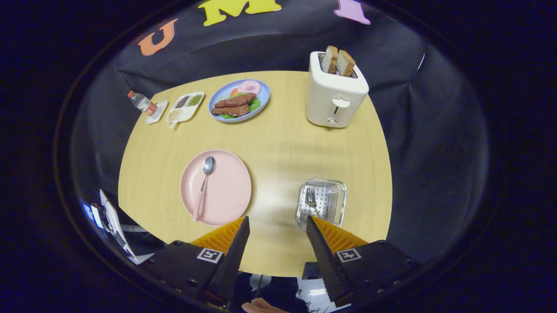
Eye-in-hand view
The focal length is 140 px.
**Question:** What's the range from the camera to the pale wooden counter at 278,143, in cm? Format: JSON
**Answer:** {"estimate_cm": 36.5}

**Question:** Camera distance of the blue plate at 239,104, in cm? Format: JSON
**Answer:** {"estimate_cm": 36.7}

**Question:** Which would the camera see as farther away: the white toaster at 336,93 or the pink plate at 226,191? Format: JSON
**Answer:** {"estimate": "pink plate"}

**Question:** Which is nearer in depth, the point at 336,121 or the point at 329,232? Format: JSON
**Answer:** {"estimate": "point at 329,232"}

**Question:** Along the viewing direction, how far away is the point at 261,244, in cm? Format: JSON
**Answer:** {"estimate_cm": 27.6}

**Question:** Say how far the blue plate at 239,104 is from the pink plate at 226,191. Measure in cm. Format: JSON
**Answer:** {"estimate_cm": 27.9}

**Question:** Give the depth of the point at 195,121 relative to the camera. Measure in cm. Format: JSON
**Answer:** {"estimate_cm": 40.3}

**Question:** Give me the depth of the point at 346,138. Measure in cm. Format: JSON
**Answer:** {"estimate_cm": 36.1}

